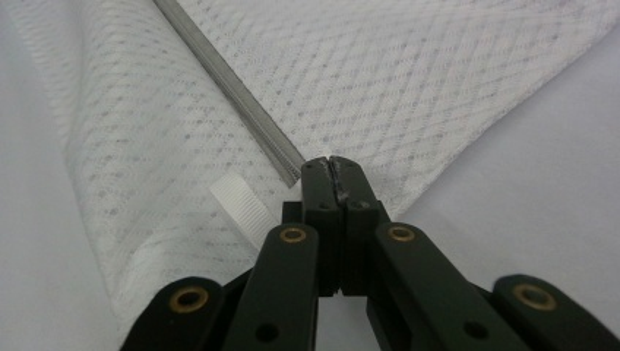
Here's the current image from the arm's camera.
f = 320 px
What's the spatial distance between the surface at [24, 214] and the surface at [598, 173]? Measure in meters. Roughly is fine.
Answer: Approximately 0.22 meters.
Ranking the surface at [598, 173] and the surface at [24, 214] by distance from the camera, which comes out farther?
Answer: Probably the surface at [24, 214].
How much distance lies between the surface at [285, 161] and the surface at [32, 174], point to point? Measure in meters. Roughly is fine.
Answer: Just about 0.12 meters.
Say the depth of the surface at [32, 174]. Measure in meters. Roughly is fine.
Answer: About 0.14 meters from the camera.
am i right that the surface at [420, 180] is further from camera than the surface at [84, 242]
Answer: No.
